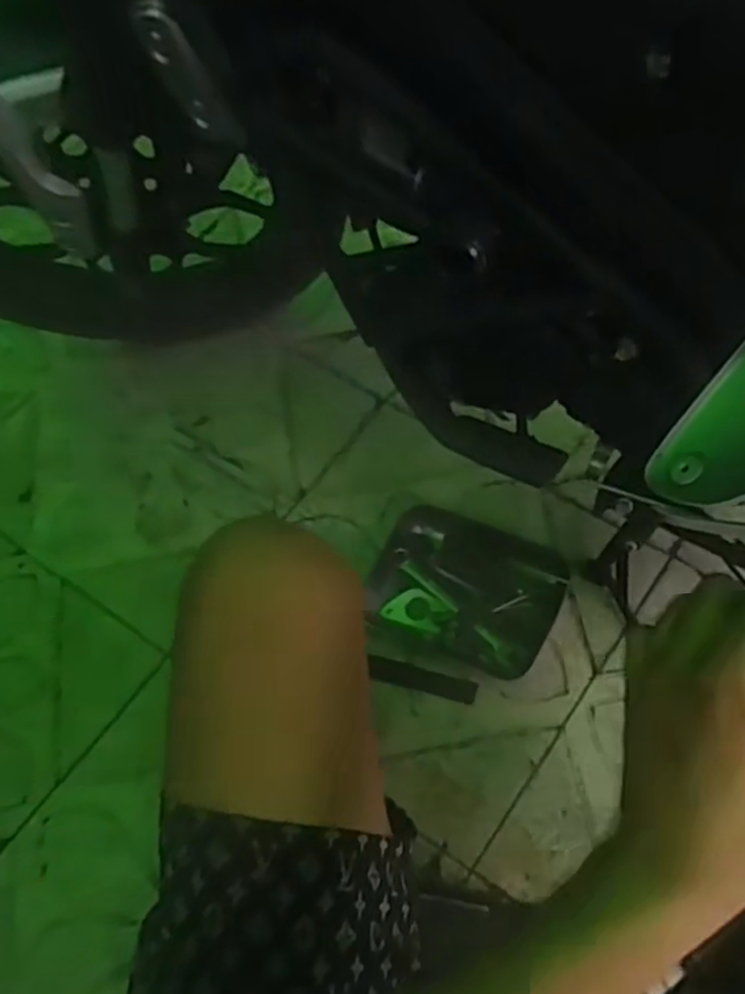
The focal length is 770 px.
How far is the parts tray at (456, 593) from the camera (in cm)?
104.4
